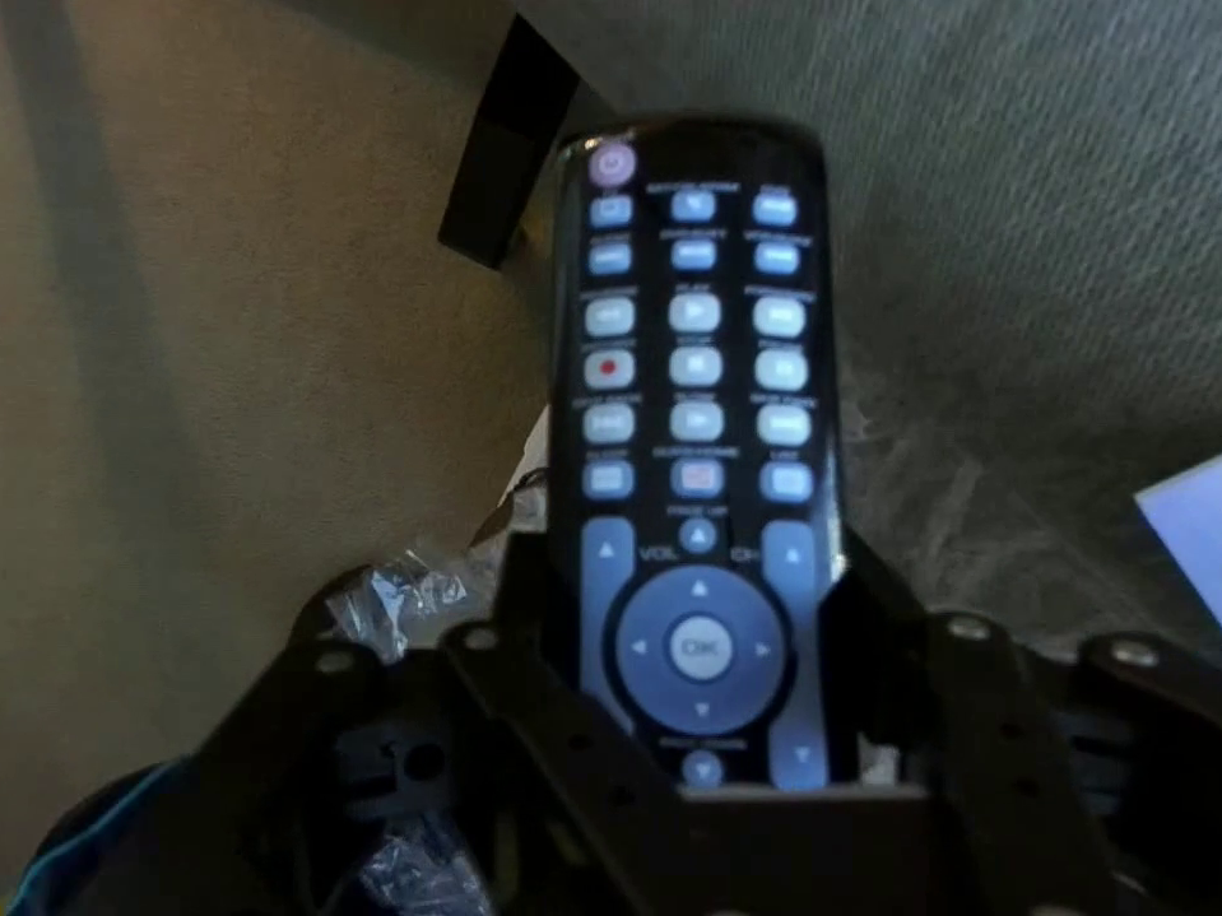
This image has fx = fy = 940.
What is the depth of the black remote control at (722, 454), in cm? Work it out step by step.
Actual span ~ 4.6 cm
Edges: (551, 454), (837, 454)
Span in the image = 837 - 551 = 286 px
Distance from the camera = focal length * actual span / span in the image = 940 * 4.6 / 286 = 15.1 cm
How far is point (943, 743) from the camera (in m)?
0.096
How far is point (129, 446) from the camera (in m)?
1.322
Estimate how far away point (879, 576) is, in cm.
14.5
